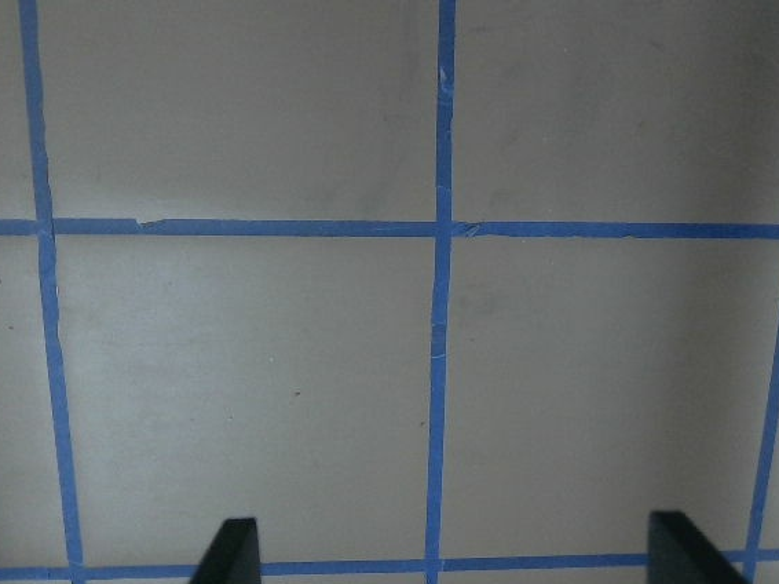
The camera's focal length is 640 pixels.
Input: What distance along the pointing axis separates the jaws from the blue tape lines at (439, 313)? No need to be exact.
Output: Around 27 centimeters
